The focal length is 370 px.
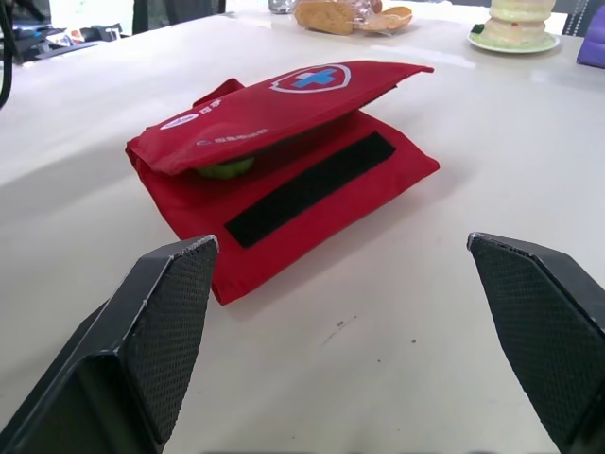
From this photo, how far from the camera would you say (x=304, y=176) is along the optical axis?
9.49 inches

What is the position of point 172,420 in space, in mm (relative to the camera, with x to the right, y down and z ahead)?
(-25, 38, 70)

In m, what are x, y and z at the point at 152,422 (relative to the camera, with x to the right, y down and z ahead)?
(-0.027, 0.035, 0.063)

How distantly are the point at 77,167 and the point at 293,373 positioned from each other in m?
0.30

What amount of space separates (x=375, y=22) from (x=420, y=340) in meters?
0.54

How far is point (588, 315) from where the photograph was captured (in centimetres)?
6.0

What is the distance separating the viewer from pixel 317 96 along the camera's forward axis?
248 mm

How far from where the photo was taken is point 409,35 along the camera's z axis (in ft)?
1.90

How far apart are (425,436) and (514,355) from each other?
0.09 metres

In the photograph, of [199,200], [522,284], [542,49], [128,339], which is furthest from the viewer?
[542,49]

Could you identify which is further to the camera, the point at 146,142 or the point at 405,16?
the point at 405,16

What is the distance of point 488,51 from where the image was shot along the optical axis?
501mm

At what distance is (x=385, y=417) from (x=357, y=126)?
7.54 inches

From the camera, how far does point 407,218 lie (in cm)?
24.9

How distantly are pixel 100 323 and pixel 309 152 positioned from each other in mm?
209

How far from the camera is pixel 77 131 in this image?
1.328 ft

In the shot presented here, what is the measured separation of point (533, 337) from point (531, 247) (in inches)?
0.77

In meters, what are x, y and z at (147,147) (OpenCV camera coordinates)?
(-0.109, -0.053, 0.253)

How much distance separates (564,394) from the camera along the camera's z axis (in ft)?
0.21

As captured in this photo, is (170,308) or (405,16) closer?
(170,308)

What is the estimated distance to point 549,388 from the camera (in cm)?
6.9

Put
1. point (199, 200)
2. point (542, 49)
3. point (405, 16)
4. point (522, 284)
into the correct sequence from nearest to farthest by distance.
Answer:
point (522, 284) → point (199, 200) → point (542, 49) → point (405, 16)
